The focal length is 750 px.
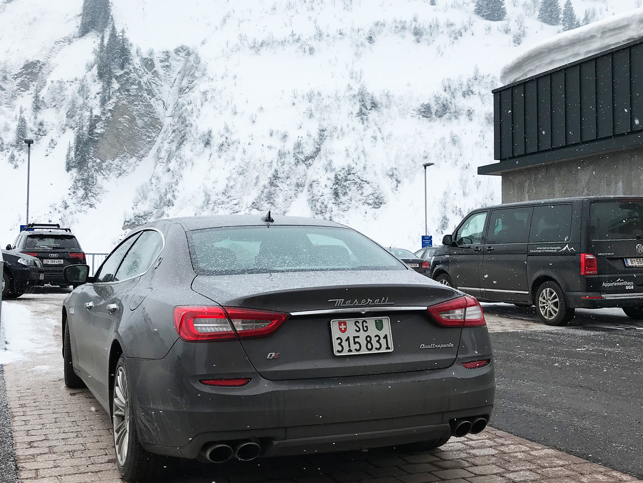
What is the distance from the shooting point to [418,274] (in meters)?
4.49

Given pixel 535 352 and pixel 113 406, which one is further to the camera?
pixel 535 352

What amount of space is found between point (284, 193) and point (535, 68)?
1760 inches

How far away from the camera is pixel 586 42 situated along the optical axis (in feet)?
54.0

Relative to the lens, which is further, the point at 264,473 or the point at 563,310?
the point at 563,310

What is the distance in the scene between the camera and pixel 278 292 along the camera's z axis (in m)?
3.63

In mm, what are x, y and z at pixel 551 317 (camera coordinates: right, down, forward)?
(3557, 1173, 11997)

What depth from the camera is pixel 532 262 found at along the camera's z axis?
40.3ft

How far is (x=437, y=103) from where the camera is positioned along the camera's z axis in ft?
229

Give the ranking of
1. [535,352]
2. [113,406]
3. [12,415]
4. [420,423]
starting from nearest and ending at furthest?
1. [420,423]
2. [113,406]
3. [12,415]
4. [535,352]

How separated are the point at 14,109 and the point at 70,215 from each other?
18.0 metres

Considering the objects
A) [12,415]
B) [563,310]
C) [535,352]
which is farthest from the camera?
[563,310]

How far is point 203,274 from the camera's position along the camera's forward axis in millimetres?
4057

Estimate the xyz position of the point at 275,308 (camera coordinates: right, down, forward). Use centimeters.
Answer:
(-22, 32, 359)

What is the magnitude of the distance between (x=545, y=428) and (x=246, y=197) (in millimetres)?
57007

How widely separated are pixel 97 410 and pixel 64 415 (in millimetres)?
268

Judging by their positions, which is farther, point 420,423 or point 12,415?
point 12,415

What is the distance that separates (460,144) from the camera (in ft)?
214

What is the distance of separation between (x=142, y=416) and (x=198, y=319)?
2.18 ft

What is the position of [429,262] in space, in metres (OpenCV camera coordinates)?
(3.42, 0.66, 24.35)

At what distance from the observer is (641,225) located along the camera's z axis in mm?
11578

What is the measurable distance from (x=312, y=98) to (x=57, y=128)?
26.3 m

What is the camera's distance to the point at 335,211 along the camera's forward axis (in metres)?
60.1
